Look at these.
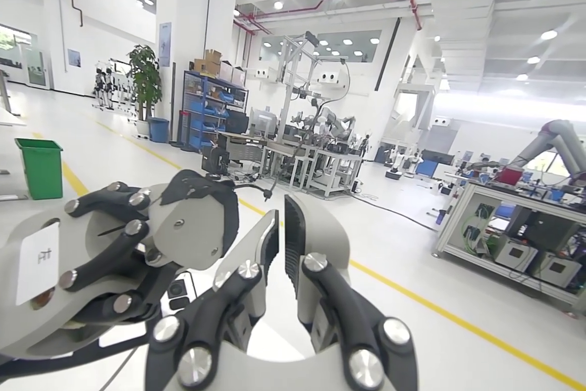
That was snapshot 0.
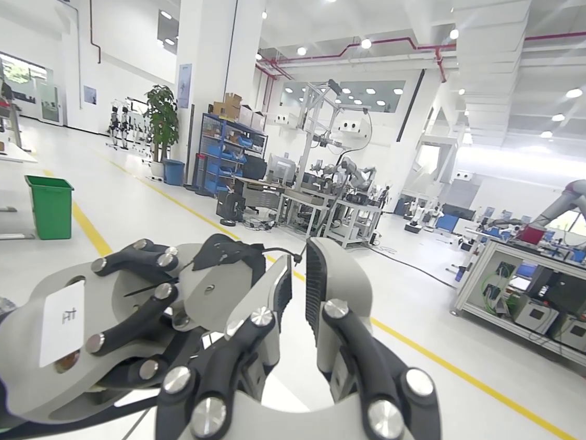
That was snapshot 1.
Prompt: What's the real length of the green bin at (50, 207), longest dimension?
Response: 0.54 m

